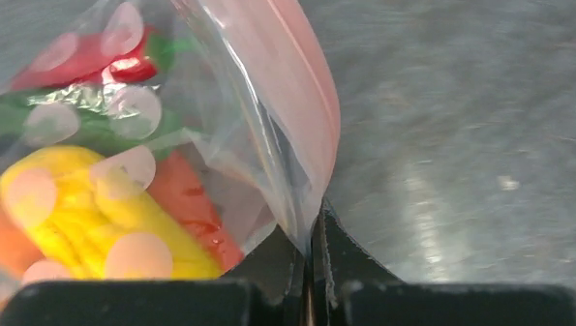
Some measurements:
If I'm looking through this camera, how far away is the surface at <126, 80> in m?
0.202 m
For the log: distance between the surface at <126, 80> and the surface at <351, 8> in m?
0.139 m
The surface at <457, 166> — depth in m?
0.249 m
